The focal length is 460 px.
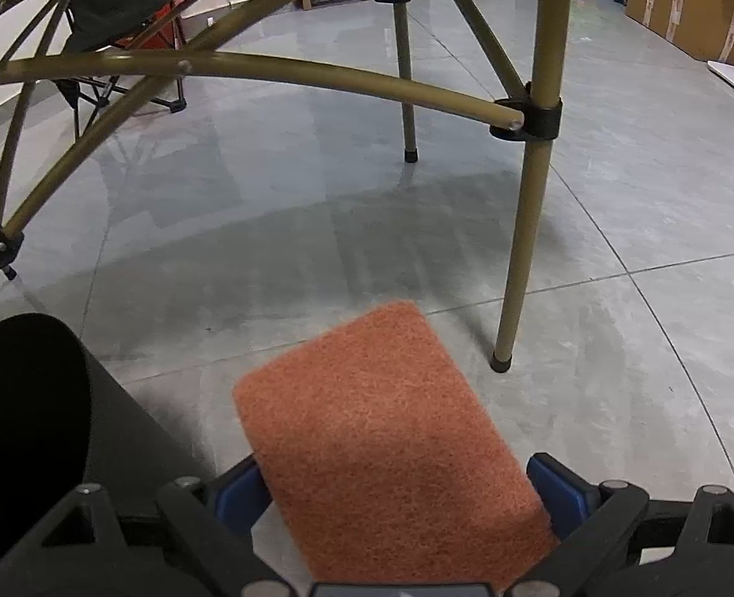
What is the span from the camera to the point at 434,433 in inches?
4.77

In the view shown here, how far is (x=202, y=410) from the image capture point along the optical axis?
51.5cm

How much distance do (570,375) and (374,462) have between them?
0.443 meters

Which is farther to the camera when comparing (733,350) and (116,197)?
(116,197)

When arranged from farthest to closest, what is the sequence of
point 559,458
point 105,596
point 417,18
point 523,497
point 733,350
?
point 417,18
point 733,350
point 559,458
point 523,497
point 105,596

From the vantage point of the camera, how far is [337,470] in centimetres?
11.9

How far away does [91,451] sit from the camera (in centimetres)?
18.9

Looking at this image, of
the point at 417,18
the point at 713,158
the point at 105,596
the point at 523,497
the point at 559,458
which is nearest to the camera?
the point at 105,596

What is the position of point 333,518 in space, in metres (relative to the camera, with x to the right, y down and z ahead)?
(-0.010, 0.058, 0.112)

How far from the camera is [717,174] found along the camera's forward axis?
73.4 cm

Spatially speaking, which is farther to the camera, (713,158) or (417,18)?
(417,18)

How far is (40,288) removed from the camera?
706 millimetres

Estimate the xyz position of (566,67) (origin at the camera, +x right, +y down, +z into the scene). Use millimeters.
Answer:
(518, -640, 1047)

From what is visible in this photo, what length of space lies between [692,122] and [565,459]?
3.166 feet

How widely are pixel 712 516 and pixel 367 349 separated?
0.102m

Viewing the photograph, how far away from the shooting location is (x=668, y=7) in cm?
123.1

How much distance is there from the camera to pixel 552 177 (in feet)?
2.385

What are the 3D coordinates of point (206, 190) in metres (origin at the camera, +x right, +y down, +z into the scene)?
(-0.296, -0.202, 0.799)

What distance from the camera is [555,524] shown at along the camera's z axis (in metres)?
0.103

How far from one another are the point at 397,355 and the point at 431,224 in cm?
56.0

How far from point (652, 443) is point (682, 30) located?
5.479 ft

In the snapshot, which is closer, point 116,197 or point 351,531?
point 351,531
